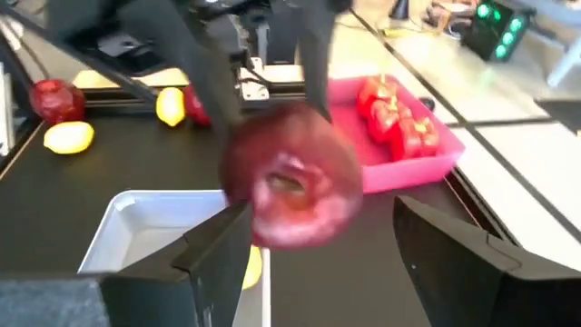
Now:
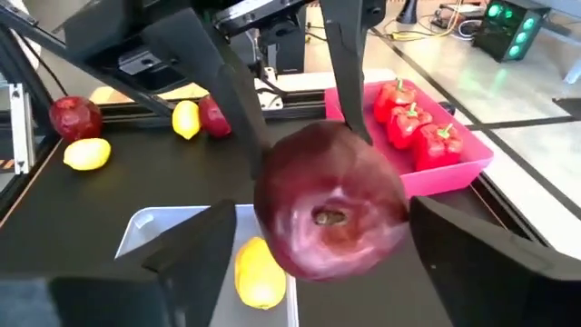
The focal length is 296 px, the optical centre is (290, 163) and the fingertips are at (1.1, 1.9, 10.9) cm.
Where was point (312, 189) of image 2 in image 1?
[268, 157]
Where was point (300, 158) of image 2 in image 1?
[262, 131]
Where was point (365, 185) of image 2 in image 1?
[318, 155]
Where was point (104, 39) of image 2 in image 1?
[83, 20]
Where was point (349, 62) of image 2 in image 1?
[311, 44]
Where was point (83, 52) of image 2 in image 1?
[63, 33]
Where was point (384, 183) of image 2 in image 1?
[338, 154]
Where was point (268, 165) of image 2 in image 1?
[232, 138]
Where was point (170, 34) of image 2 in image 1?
[144, 14]
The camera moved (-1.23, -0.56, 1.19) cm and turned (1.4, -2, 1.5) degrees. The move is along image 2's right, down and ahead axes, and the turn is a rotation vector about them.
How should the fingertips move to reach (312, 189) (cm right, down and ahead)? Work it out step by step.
Same point in image 1: (268, 157)
Lens distortion: small
Without the rotation = (268, 157) rotated by (-1.4, 2, -1.5) degrees = (278, 165)
Shift in x = 278 - 312 = -34 px
Pixels from centre = 278 - 290 = -12 px
Depth = (focal length · move right - pixels from centre · move ahead) / shift = (296 · (-1.23) - (-12) · 1.19) / (-34) = (-364.08 - (-14.28)) / (-34) = -349.8 / (-34) = 10.3 cm
Right of the camera = (x - centre x) · depth / focal length = (312 - 290) · 10.3 / 296 = 0.8 cm
Down from the camera = (y - centre y) · depth / focal length = (189 - 163) · 10.3 / 296 = 0.9 cm
Offset = (right, down, depth) - fingertips = (0.8, 0.9, 10.3) - (1.1, 1.9, 10.9) = (-0.3, -1.0, -0.6) cm
Between the fingers? maybe
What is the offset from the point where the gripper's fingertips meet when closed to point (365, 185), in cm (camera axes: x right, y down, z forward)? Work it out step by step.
Same point in image 1: (318, 155)
Lens distortion: small
Without the rotation = (318, 155) rotated by (-1.4, 2, -1.5) degrees = (328, 161)
Shift in x = 328 - 365 = -37 px
Pixels from centre = 328 - 290 = 38 px
Depth = (focal length · move right - pixels from centre · move ahead) / shift = (296 · (-1.23) - 38 · 1.19) / (-37) = (-364.08 - 45.22) / (-37) = -409.3 / (-37) = 11.1 cm
Right of the camera = (x - centre x) · depth / focal length = (365 - 290) · 11.1 / 296 = 2.8 cm
Down from the camera = (y - centre y) · depth / focal length = (185 - 163) · 11.1 / 296 = 0.8 cm
Offset = (right, down, depth) - fingertips = (2.8, 0.8, 11.1) - (1.1, 1.9, 10.9) = (1.7, -1.1, 0.2) cm
Between the fingers? maybe
